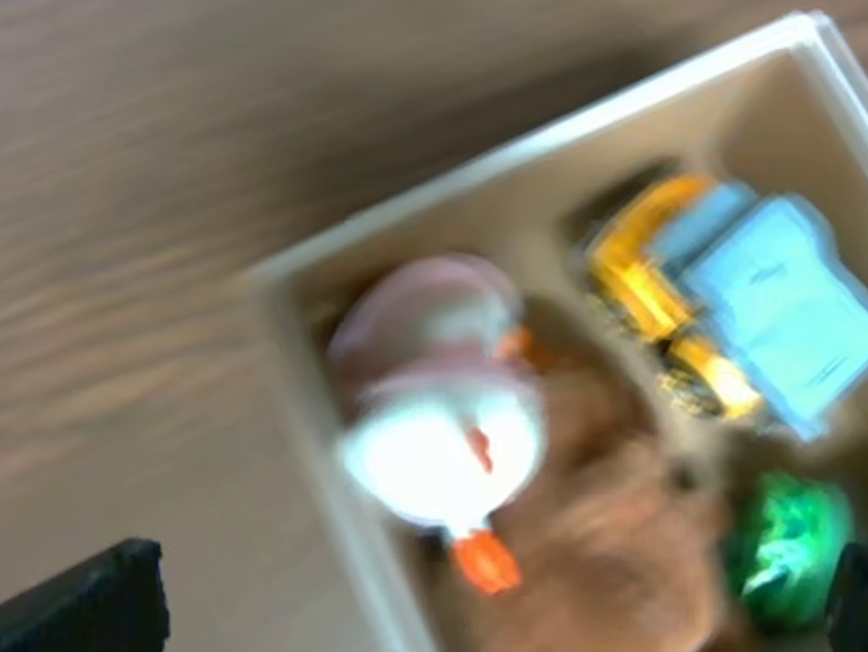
Q1. To fix the centring error on the green spoked wheel toy, should the camera be rotated left or right?
(A) right
(B) left
A1. A

Q2. Which direction, left or right, must x grow across the image so that the green spoked wheel toy gets a larger x than the brown plush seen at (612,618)?
(A) left
(B) right
A2. B

